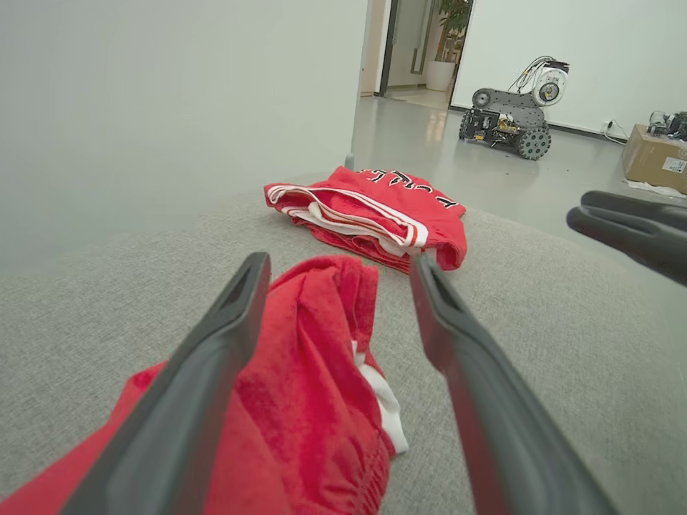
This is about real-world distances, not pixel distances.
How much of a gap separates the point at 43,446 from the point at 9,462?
0.013 meters

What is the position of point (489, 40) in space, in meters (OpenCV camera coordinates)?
(1.158, -1.727, 2.744)

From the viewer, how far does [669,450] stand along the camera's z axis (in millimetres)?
207

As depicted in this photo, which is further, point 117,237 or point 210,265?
point 117,237

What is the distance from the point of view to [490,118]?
2309 mm

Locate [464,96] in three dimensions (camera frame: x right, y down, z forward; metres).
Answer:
(1.026, -1.360, 2.951)

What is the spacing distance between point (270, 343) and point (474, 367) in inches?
2.97

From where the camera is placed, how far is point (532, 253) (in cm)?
37.8

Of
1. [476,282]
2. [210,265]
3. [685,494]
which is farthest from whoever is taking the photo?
[476,282]

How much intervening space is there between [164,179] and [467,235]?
21.33 inches

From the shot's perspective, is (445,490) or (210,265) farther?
(210,265)

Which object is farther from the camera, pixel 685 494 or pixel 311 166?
pixel 311 166

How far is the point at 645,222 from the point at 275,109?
0.778m

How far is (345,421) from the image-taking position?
0.119 m

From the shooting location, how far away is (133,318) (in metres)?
0.223

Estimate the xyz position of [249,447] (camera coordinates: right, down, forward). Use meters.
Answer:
(-0.026, 0.054, 0.098)

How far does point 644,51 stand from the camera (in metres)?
2.393

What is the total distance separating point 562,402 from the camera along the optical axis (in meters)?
0.219

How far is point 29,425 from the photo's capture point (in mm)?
154

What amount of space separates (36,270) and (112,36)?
407mm

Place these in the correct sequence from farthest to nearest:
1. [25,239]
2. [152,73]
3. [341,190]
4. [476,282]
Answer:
[152,73]
[25,239]
[341,190]
[476,282]

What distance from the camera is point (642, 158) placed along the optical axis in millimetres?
2161

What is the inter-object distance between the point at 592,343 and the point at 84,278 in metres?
0.388
